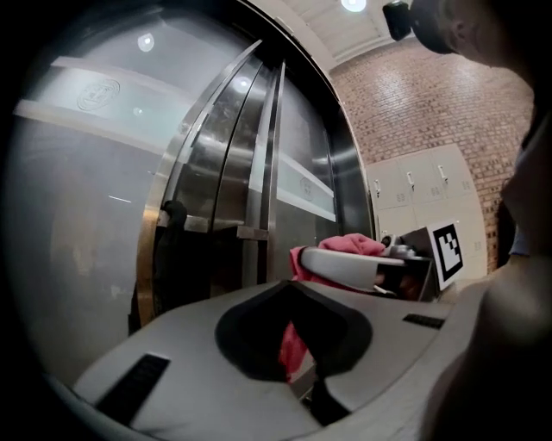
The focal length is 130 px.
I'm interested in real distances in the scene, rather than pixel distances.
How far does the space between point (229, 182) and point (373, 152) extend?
1.797 m

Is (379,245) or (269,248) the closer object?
(379,245)

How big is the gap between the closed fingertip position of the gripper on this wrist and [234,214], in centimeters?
27.7

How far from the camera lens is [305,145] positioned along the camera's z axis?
76.8 cm

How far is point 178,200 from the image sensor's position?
247 millimetres

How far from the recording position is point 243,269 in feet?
1.107

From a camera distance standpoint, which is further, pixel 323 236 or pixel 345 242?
pixel 323 236

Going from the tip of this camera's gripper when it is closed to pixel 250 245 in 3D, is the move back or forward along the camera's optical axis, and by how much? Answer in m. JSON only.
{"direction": "forward", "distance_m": 0.258}

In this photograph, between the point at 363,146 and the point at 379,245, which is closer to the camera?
the point at 379,245

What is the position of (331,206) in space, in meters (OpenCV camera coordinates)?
(0.370, -0.082, 0.912)

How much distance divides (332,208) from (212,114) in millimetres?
885

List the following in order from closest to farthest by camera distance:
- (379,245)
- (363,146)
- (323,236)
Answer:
(379,245)
(323,236)
(363,146)

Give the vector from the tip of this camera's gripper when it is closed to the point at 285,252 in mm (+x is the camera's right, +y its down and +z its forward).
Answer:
(12, 88, 399)

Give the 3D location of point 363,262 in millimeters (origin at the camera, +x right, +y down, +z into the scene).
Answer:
(73, 40, 100)

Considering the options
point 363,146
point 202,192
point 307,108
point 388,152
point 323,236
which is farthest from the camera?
point 363,146

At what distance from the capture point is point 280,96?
47.3 cm

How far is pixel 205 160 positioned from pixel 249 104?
0.354 metres

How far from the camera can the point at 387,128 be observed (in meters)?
1.211

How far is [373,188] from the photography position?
3.151 ft

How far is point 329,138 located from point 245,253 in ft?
4.347

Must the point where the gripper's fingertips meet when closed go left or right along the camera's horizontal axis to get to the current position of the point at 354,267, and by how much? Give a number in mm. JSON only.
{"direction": "right", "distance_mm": 58}

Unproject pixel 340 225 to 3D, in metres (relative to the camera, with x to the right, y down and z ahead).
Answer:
(0.458, 0.060, 0.952)

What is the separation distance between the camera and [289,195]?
1.891 feet

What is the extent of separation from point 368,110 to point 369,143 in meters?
0.653

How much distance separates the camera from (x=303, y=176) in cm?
68.5

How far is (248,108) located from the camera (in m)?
0.426
